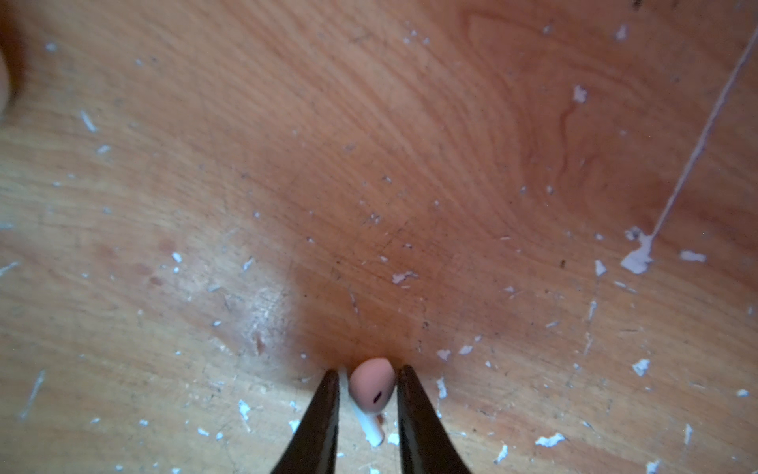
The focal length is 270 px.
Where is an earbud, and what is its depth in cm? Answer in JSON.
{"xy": [372, 377], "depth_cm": 9.1}
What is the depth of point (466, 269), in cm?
9.1
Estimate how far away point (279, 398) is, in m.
0.098
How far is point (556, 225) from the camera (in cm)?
9.0
